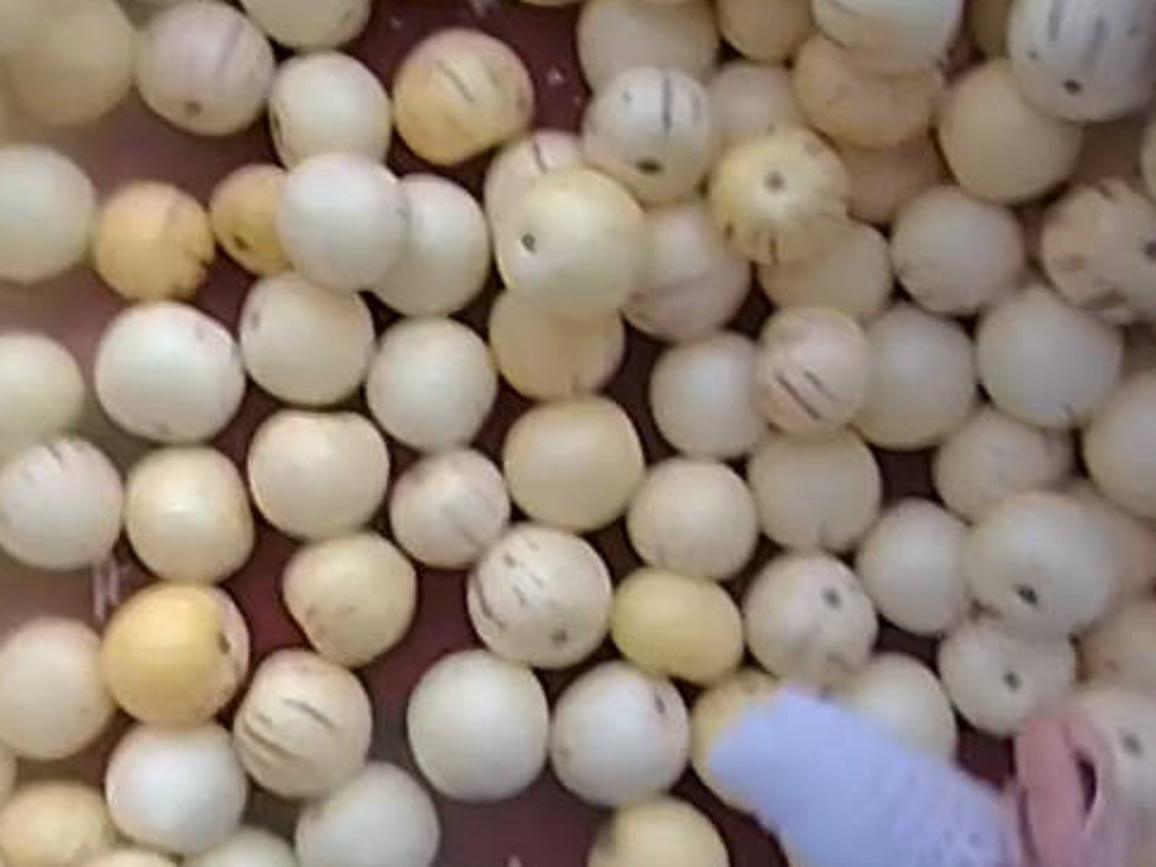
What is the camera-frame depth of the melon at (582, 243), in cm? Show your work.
Edges: (577, 163), (578, 322)
True span parallel to the image plane ~ 5.5 cm
Apparent span = sqrt((578 - 577)**2 + (322 - 163)**2) = 159 px
Focal length ~ 1460 px
Depth = focal length * true span / apparent span = 1460 * 5.5 / 159 = 50.5 cm
